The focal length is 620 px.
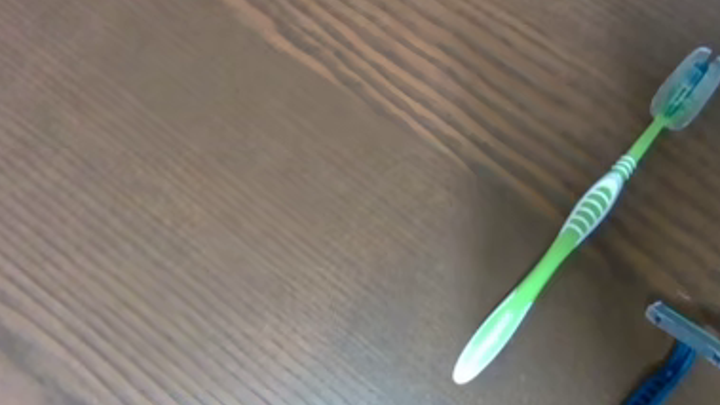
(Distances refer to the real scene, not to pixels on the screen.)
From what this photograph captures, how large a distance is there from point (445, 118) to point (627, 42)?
100 millimetres

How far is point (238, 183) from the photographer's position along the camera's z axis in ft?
1.03

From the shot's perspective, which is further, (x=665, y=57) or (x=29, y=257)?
(x=29, y=257)

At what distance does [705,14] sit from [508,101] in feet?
0.36

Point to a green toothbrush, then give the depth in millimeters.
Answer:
(582,227), 269 millimeters

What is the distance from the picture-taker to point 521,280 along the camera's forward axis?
10.95 inches

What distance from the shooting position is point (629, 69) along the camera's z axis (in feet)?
0.97

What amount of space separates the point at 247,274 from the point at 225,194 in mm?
41

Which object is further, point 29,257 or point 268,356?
point 29,257

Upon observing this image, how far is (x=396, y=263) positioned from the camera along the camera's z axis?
0.29 m

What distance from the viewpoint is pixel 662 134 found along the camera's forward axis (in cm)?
28.5

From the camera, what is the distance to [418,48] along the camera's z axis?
0.32m

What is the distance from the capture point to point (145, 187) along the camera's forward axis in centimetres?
32.2

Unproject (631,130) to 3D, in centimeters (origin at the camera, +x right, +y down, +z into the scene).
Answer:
(13.2, -3.6, 28.8)

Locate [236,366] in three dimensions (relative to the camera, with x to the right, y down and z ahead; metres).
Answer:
(-0.056, 0.076, 0.292)

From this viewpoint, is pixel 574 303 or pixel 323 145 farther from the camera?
pixel 323 145

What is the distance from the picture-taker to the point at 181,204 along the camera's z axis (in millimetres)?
316

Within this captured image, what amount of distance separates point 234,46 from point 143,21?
0.168ft
